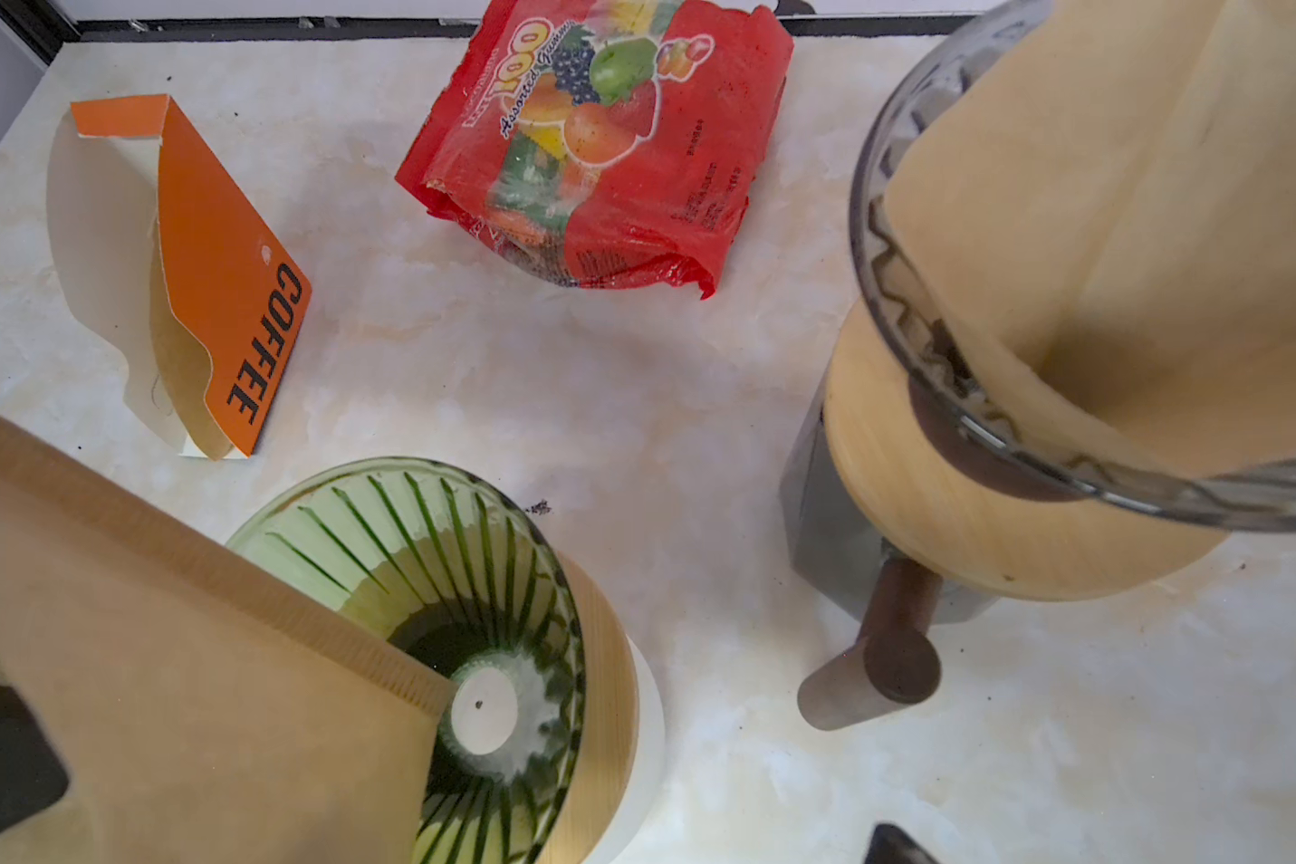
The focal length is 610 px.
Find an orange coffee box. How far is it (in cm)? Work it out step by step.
Position in the image: (227, 310)
Edge pixels: (91, 331), (255, 209)
Size in pixels = √((255 - 91)² + (331 - 209)²) = 204 px
Real size ≈ 9.5 cm
Depth = focal length · real size / size in pixels = 610 · 9.5 / 204 = 28.4 cm
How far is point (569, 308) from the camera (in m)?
0.325
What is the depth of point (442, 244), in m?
0.357
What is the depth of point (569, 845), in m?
0.151
